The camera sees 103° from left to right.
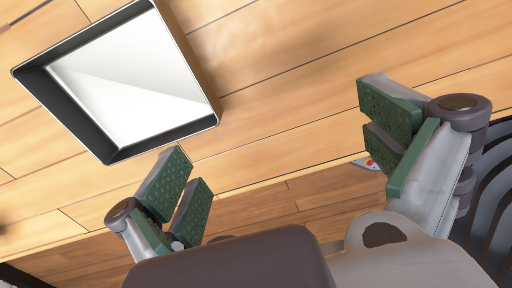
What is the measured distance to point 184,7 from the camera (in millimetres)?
217

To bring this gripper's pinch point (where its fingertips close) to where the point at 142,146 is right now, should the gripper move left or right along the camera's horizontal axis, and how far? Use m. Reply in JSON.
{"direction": "left", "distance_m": 0.170}

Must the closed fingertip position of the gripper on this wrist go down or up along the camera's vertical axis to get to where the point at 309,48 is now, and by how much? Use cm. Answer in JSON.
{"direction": "up", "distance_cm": 11.3}

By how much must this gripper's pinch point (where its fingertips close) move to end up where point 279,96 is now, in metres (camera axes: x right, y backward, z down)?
(0.020, -0.135, -0.064)

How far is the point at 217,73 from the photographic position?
0.835 ft

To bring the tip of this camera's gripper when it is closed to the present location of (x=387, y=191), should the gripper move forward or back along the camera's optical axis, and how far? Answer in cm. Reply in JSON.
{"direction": "back", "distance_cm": 8.1}

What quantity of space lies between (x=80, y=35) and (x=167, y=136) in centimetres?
13.5

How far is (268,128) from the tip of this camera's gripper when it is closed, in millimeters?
164

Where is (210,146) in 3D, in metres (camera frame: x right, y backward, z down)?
(-0.069, -0.314, 0.004)

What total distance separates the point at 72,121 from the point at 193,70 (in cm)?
17.7

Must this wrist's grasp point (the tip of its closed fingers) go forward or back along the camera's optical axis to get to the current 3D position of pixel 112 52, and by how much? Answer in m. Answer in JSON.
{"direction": "forward", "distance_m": 0.103}

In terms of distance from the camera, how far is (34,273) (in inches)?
79.52

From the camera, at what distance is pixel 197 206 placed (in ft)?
0.438

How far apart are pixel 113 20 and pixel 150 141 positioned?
14.9cm

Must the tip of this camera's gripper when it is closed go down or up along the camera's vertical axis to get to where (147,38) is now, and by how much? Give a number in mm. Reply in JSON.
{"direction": "up", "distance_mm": 120}

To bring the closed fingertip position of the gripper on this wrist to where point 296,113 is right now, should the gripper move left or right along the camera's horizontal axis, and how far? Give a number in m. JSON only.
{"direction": "right", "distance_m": 0.045}

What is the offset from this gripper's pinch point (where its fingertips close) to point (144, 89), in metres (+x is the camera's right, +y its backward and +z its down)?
(-0.153, -0.127, -0.071)

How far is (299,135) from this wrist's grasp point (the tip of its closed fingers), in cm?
17.7

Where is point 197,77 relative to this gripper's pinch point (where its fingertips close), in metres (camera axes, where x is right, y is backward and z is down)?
(-0.074, -0.086, -0.073)

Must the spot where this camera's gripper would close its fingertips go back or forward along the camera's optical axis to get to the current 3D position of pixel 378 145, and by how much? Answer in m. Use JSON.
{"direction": "back", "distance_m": 0.023}
